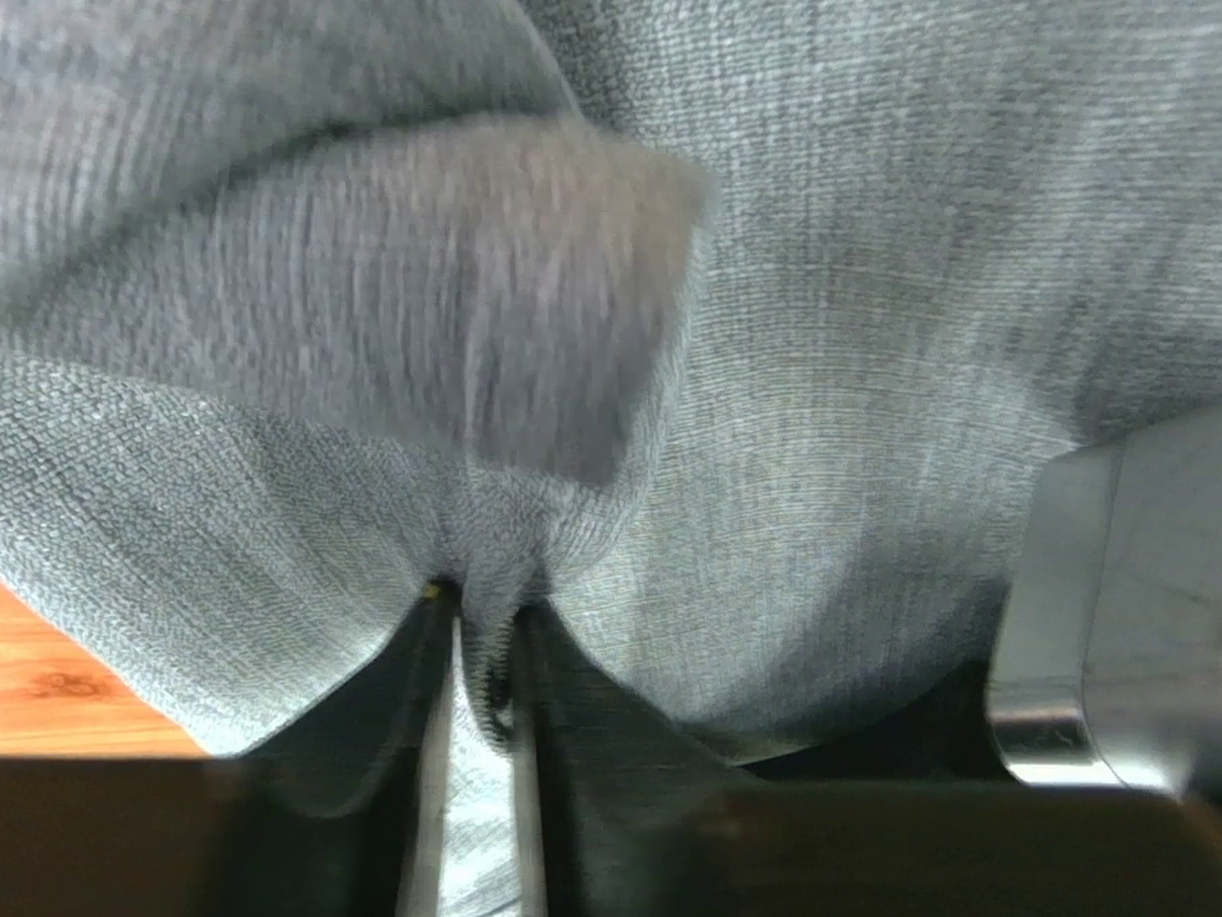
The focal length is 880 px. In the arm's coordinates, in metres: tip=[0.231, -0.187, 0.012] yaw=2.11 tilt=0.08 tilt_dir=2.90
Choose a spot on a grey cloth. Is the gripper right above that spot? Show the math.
Grey cloth: pixel (208, 292)
Going straight down, the gripper lands at: (482, 593)
Error right in the picture: about -0.031 m
Error up in the picture: about 0.064 m
Picture right, in the arm's axes = (cos(yaw), sin(yaw)) = (cos(2.11), sin(2.11)) = (-0.513, 0.858)
Picture up, in the arm's axes = (-sin(yaw), cos(yaw)) = (-0.858, -0.513)
Move = error right * picture right + error up * picture up = -0.031 * (-0.513, 0.858) + 0.064 * (-0.858, -0.513) = (-0.039, -0.059) m
Goal = tip + move = (0.231, -0.187) + (-0.039, -0.059) = (0.192, -0.246) m
Distance to move = sqrt((-0.039)^2 + (-0.059)^2) = 0.071 m
Lined up (within 0.02 m)? 0.071 >= 0.02, so no
